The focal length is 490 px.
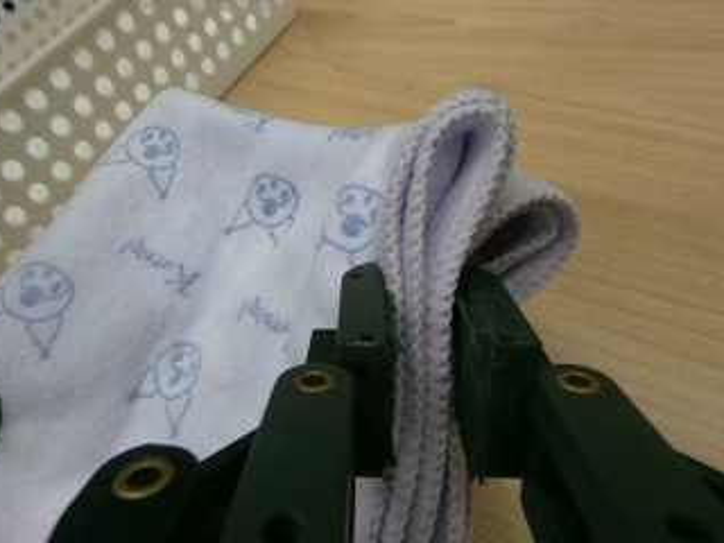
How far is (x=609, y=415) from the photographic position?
6.0 centimetres

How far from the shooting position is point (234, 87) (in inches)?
12.32

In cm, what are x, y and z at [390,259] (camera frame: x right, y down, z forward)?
(0.5, -0.2, 9.3)

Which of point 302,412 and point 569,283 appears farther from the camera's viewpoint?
point 569,283

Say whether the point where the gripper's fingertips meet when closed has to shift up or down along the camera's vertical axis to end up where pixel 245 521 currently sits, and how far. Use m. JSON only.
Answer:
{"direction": "down", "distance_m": 0.017}

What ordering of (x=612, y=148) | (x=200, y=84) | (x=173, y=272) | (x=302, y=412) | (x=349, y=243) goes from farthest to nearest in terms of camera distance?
(x=200, y=84)
(x=612, y=148)
(x=173, y=272)
(x=349, y=243)
(x=302, y=412)

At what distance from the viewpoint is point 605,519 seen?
0.05 meters

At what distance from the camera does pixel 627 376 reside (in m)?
0.15

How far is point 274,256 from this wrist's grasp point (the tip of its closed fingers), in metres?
0.04

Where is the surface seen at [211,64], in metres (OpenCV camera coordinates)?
(-0.089, -0.123, 0.292)

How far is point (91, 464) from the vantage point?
12.1cm

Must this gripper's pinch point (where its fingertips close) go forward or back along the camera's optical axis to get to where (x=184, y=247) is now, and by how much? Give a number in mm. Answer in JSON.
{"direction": "forward", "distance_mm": 42}

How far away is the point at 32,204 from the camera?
0.23 metres

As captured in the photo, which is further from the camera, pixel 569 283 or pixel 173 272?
pixel 569 283

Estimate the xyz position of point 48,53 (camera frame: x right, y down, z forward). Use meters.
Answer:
(-0.138, -0.096, 0.218)

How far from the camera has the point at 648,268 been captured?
16.8 centimetres

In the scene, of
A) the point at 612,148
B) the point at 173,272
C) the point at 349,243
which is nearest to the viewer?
the point at 349,243

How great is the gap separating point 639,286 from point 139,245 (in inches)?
6.51

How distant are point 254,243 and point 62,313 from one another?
55mm

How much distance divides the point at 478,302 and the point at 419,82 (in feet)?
0.68

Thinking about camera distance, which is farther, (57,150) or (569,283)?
(57,150)

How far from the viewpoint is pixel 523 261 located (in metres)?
0.11

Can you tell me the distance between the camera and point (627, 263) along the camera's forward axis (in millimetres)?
172

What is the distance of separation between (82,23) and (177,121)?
99 millimetres

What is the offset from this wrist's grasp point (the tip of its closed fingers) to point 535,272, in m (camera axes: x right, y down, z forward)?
(0.029, -0.006, 0.001)

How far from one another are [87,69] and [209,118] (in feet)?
0.35

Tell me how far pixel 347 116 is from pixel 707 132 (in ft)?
0.54
